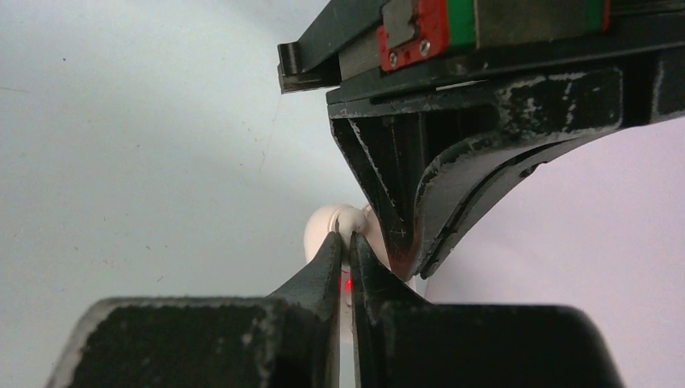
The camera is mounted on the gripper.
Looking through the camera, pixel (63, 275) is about 0.331 m away.
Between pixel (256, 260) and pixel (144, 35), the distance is 0.289 m.
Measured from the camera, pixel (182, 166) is 0.398 m away.
